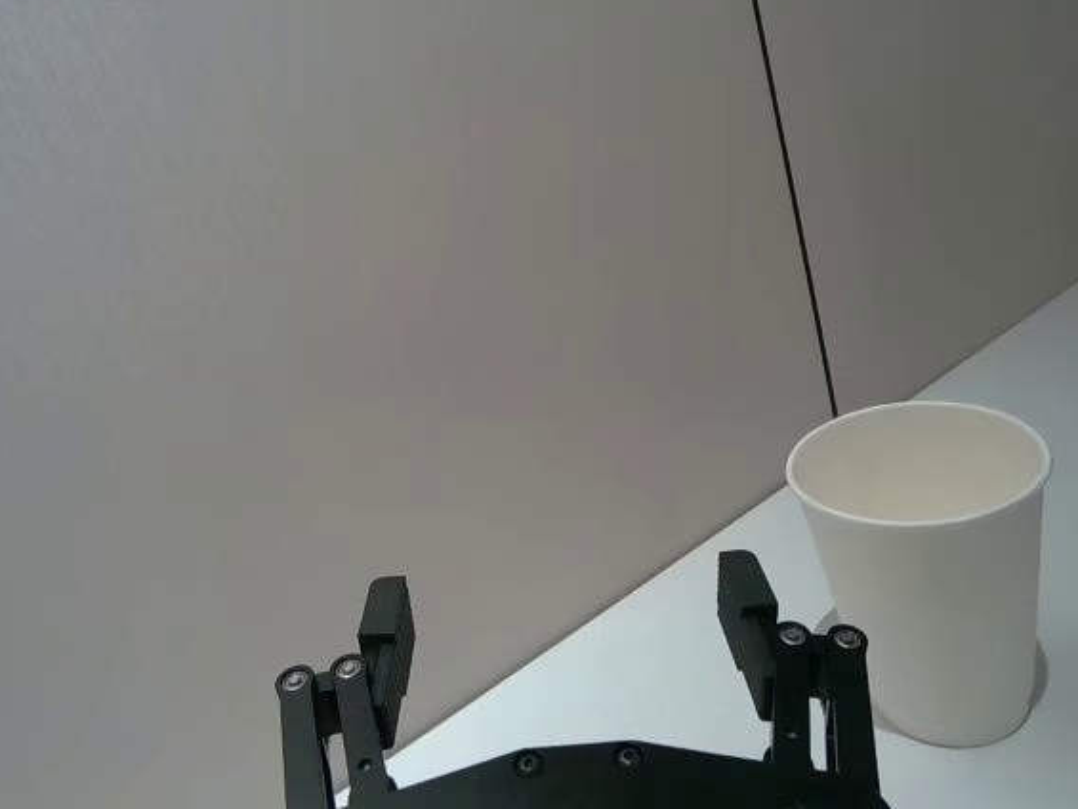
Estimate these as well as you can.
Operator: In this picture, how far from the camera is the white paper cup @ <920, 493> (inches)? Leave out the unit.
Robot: 12.3
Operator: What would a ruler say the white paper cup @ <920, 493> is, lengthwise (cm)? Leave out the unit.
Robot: 13.0
